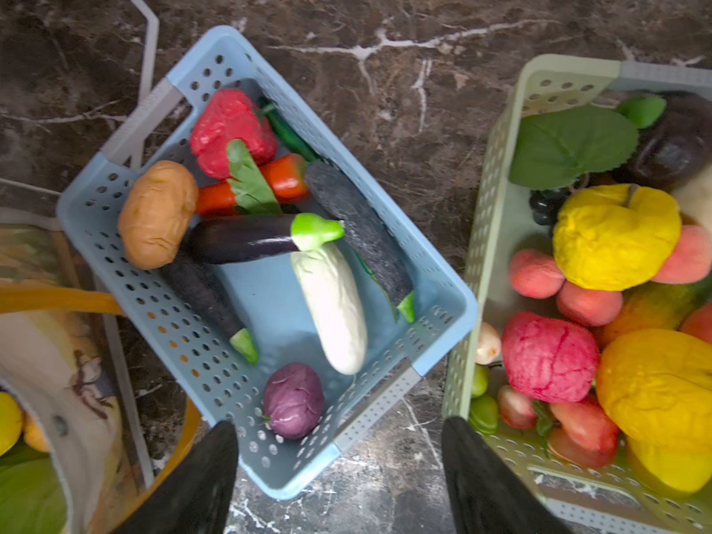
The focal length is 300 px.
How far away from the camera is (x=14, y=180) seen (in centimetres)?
33.0

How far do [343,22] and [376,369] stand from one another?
33.3cm

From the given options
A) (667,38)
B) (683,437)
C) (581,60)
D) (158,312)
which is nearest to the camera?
(683,437)

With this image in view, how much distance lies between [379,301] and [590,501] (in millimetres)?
205

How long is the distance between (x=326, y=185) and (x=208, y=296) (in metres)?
0.15

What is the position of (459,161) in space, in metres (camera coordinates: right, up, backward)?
(0.103, 0.099, -0.304)

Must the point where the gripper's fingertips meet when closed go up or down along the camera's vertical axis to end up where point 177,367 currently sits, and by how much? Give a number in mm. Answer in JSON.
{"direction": "down", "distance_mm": 26}

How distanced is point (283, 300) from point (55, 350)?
7.05 inches

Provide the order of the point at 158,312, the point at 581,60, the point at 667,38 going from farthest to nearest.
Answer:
the point at 667,38
the point at 158,312
the point at 581,60

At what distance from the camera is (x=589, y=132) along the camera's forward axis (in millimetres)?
205

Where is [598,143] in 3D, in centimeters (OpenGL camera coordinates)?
(15.5, 7.4, -19.9)

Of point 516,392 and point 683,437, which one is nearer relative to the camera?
point 683,437

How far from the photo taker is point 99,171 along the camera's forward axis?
9.43 inches

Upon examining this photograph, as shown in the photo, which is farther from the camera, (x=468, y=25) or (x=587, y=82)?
(x=468, y=25)

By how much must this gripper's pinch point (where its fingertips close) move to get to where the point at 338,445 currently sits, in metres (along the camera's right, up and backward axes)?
(-0.007, -0.073, -0.126)

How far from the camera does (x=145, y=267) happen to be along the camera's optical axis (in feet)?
0.83

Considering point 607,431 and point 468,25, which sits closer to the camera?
point 607,431

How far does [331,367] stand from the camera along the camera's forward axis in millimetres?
299

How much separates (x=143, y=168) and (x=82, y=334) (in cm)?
15.1

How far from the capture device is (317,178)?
0.25 m

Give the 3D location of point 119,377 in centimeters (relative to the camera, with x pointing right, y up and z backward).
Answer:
(-26.0, -11.4, -31.5)

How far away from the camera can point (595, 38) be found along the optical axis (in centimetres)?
30.2

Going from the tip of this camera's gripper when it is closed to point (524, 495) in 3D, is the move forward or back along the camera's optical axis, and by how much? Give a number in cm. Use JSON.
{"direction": "back", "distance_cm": 2.9}

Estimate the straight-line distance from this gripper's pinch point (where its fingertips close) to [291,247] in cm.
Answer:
17.7

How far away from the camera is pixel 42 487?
0.24 m

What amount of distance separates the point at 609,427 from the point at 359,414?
199 millimetres

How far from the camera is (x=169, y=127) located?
315mm
